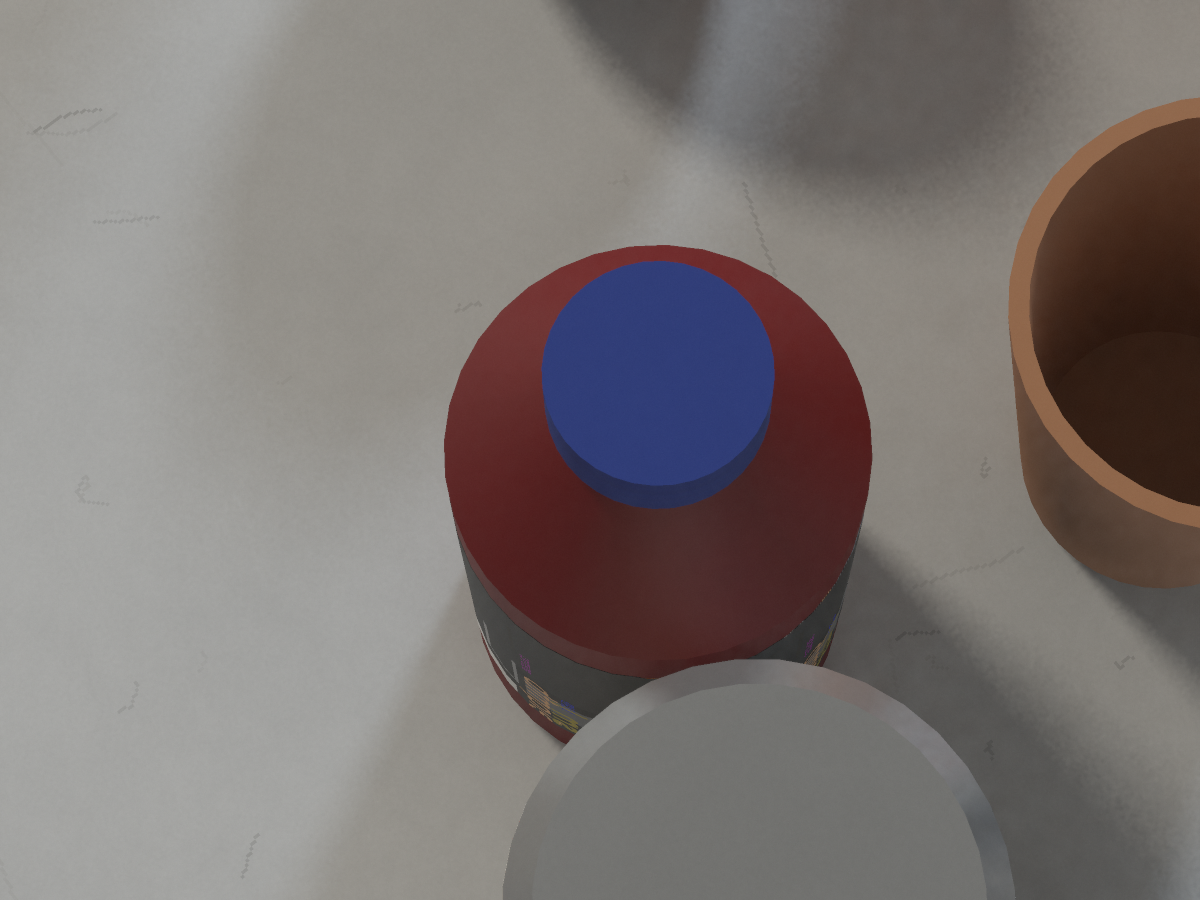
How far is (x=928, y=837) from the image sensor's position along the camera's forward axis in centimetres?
47.2

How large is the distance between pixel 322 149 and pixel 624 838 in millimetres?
189

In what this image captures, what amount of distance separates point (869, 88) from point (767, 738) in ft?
0.59

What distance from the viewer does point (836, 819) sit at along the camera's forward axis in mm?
473

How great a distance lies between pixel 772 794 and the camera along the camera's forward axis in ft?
1.55

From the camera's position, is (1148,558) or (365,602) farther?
(365,602)

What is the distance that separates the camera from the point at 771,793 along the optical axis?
0.47m

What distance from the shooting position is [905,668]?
601mm

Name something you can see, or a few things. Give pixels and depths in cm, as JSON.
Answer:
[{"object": "bottle", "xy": [653, 477], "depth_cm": 47.2}]

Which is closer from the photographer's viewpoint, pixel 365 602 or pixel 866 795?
pixel 866 795

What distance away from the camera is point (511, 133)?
62.5 centimetres

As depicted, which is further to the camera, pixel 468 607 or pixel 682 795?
pixel 468 607

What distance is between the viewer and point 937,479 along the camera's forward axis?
609mm

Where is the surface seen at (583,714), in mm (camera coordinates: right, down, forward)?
(-2, 40, 561)

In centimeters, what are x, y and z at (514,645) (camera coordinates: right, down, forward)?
(-1.3, 2.9, 54.2)

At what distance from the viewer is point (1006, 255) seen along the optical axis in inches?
24.33

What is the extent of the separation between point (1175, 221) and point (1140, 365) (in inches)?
1.77

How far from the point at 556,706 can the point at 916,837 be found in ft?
0.35
